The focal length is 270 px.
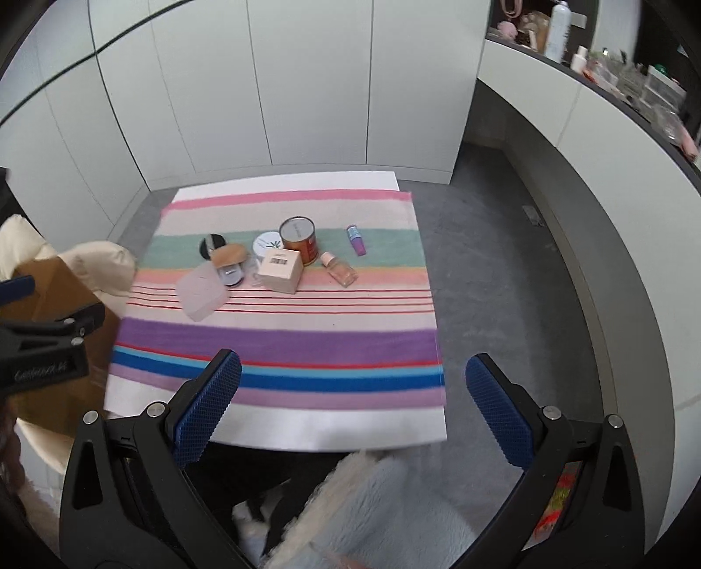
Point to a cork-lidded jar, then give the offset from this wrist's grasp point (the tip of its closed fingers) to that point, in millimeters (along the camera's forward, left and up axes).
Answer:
[229, 258], offset (274, 197, 65)

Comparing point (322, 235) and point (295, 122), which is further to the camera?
point (295, 122)

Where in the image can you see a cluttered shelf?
[614, 74]

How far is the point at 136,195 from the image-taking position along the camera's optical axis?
1.19 m

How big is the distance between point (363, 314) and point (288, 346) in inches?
4.60

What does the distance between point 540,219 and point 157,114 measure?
2.06m

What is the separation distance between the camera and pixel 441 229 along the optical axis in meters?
1.11

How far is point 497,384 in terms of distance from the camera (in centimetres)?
8.1

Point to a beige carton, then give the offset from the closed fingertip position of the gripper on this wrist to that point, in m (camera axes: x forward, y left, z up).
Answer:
(278, 269), offset (0.248, 0.105, 0.046)

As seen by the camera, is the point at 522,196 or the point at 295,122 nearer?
the point at 295,122

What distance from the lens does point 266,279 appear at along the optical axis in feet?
1.25

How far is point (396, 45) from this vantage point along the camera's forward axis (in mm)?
727

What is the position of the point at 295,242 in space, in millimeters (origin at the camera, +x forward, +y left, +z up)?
(391, 83, 50)

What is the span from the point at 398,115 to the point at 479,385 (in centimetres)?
116.9

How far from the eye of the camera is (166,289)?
0.40 m

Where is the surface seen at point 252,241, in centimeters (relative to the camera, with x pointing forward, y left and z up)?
(46.3, 17.9, 6.3)

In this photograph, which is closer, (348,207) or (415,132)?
(348,207)

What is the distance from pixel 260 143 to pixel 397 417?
1250mm

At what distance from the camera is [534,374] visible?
751 mm

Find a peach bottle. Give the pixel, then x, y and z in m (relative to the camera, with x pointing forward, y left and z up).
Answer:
(338,268), at (0.422, 0.022, 0.013)

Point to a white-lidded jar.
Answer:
(267, 244)

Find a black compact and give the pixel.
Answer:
(212, 246)

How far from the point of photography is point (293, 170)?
1.26 metres
